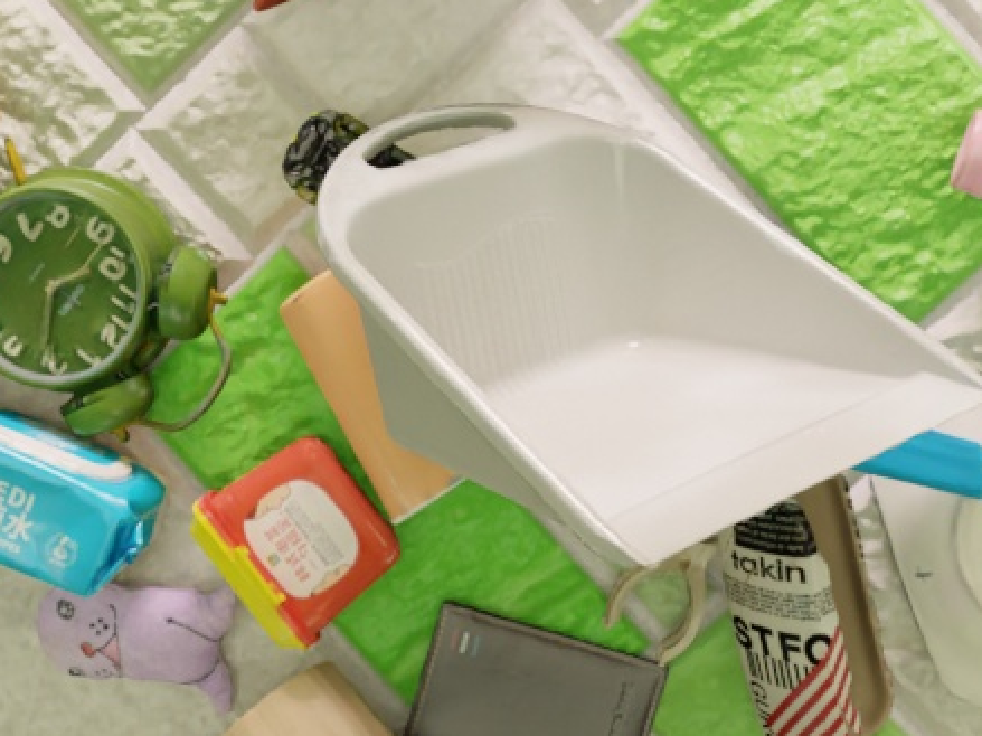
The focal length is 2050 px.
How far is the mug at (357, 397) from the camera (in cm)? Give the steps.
Edge pixels: (301, 285), (426, 505)
True size ≈ 12.5 cm
Size in the image = sqrt((426 - 301)^2 + (505 - 285)^2) = 253 px
Distance = focal length * true size / size in the image = 2050 * 12.5 / 253 = 101.3 cm
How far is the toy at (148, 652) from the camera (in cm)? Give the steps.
Edge pixels: (35, 621), (232, 628)
True size ≈ 10.2 cm
Size in the image = sqrt((232 - 35)^2 + (628 - 621)^2) = 197 px
Distance = focal length * true size / size in the image = 2050 * 10.2 / 197 = 106.1 cm
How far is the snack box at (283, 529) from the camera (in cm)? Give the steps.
Edge pixels: (206, 492), (318, 640)
True size ≈ 9.3 cm
Size in the image = sqrt((318 - 206)^2 + (640 - 492)^2) = 186 px
Distance = focal length * true size / size in the image = 2050 * 9.3 / 186 = 102.5 cm
